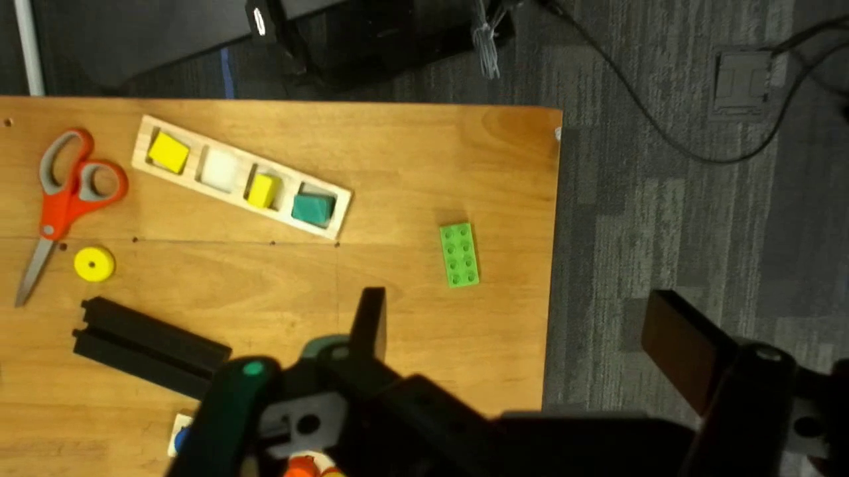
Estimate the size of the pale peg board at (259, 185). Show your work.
Actual size ~ 22.0 cm
Endpoints: (136, 140), (344, 216)
Size in the image = sqrt((344 - 136)**2 + (216 - 140)**2) = 221 px
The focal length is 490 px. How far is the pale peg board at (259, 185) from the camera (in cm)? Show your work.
Distance = focal length * actual size / size in the image = 490 * 22.0 / 221 = 48.8 cm
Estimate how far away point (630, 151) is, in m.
1.381
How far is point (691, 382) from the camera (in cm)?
13.3
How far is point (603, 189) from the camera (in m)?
1.399
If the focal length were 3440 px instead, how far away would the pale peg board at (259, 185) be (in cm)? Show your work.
Distance = focal length * actual size / size in the image = 3440 * 22.0 / 221 = 342.4 cm
